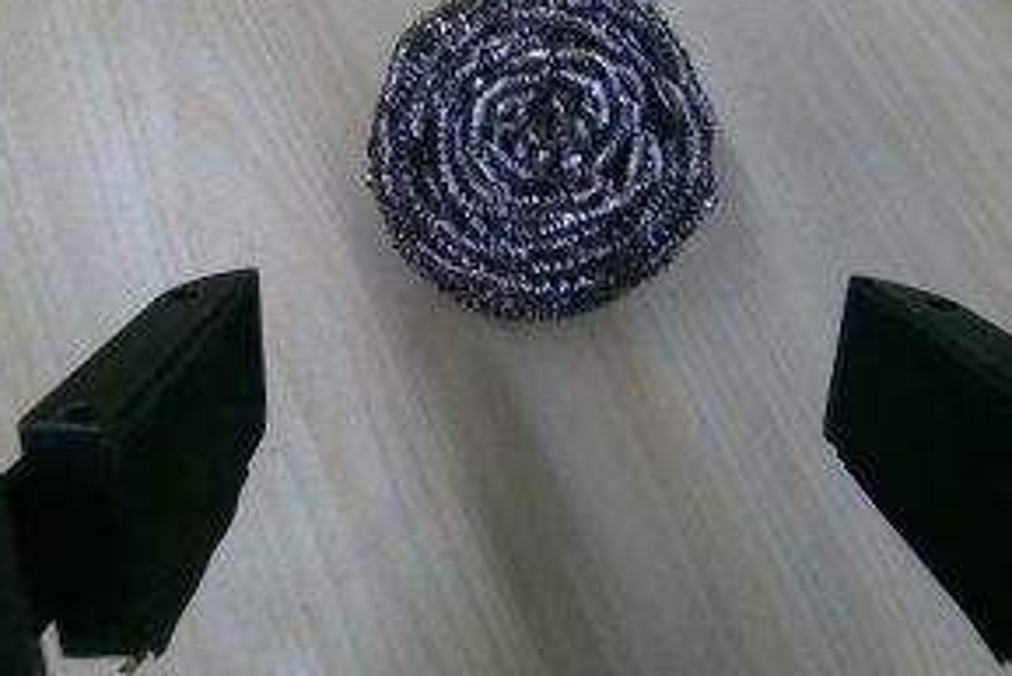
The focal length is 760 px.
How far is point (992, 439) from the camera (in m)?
0.068
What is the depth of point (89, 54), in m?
0.164
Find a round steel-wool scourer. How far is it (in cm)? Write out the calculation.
Pixel: (541, 138)
Edges: (384, 214), (693, 72)
Size in the image = sqrt((693 - 384)^2 + (214 - 72)^2) = 340 px
Physical size ≈ 5.4 cm
Depth = focal length * physical size / size in the image = 760 * 5.4 / 340 = 12.1 cm
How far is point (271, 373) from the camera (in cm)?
15.3
